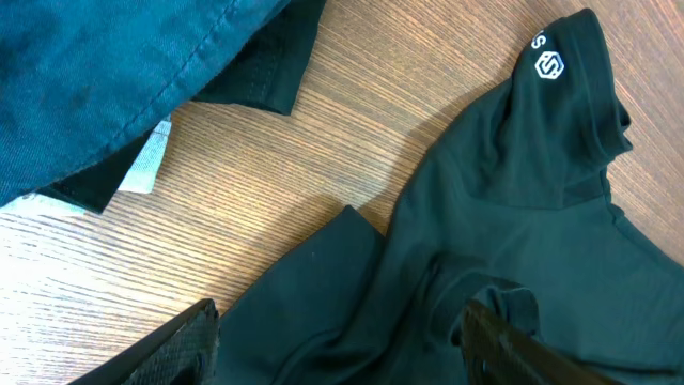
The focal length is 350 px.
If you stood in front of the camera looking at it, would the royal blue garment seen at 108,60 be on your right?
Answer: yes
If the gripper sweeps from the far right of the camera view to the far left, does it pass the small white logo seen at 549,65 before or after passing its current position?
Answer: before
Suppose a check flags an error unless the small white logo seen at 549,65 sits left of the gripper from the camera's view. Would the check pass?
Answer: no
